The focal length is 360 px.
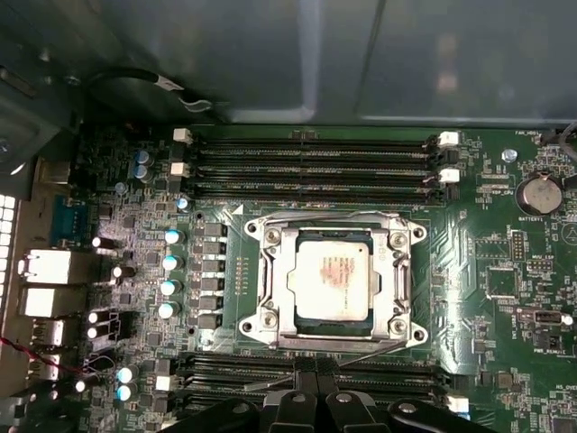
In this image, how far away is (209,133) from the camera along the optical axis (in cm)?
21.7

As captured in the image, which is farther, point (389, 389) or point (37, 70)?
point (389, 389)

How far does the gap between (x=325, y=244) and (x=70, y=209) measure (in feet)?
0.496

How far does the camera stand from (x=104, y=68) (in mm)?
162

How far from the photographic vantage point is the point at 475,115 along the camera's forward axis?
0.647ft

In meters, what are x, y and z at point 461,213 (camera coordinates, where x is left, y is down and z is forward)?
(-0.098, -0.005, 0.201)

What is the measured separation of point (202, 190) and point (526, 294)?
0.624ft

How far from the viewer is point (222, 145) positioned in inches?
8.35

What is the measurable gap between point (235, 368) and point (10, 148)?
0.497 feet

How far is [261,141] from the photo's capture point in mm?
211

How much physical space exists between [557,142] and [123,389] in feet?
0.916

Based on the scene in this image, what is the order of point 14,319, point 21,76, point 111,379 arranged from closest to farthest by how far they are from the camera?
point 21,76 < point 14,319 < point 111,379

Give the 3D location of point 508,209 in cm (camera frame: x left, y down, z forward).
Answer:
(-12.4, -0.7, 19.9)

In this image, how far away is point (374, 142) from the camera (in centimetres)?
20.6

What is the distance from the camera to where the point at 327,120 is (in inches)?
8.29

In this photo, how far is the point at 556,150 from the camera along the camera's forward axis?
0.202 m

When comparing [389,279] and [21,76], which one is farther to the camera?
[389,279]

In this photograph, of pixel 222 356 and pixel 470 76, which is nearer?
pixel 470 76

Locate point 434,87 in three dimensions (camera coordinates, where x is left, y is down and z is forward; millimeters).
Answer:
(-70, -64, 170)

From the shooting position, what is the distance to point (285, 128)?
21.5 centimetres

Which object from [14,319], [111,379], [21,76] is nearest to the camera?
[21,76]

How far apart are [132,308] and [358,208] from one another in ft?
0.467

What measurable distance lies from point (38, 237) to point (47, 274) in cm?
2.5
